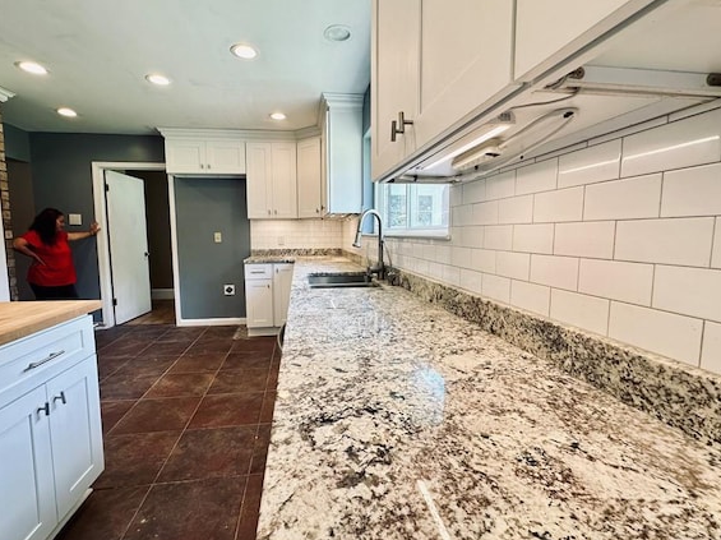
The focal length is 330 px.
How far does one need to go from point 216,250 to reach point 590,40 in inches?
171

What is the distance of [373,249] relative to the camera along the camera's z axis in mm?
2729

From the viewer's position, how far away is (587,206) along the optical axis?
2.62 ft

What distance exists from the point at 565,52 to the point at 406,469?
542 millimetres

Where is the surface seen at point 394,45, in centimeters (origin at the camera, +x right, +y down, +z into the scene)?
(9, -64, 94)

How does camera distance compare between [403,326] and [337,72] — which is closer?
[403,326]

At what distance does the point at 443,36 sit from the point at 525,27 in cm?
27

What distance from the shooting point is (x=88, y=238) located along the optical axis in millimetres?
3844

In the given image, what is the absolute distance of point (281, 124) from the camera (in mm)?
3633

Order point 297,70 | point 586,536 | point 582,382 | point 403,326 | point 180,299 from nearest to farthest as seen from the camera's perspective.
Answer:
point 586,536
point 582,382
point 403,326
point 297,70
point 180,299

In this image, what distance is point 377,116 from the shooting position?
47.3 inches

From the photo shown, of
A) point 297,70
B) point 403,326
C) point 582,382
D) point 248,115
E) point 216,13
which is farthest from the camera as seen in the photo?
point 248,115

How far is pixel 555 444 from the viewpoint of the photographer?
52cm

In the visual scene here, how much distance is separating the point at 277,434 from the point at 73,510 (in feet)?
4.92

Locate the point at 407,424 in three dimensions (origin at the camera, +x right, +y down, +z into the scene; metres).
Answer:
(0.08, 0.26, 0.56)

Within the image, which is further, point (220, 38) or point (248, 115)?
point (248, 115)

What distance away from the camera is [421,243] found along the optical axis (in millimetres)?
1782

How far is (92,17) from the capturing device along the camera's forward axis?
5.64 ft

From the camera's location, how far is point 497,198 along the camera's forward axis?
3.77 ft

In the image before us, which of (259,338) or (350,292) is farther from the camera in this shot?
(259,338)

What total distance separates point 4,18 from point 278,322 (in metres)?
3.06

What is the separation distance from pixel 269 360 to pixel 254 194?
2.00 metres

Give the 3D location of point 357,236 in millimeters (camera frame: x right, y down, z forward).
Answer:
(-27, -230, 2283)
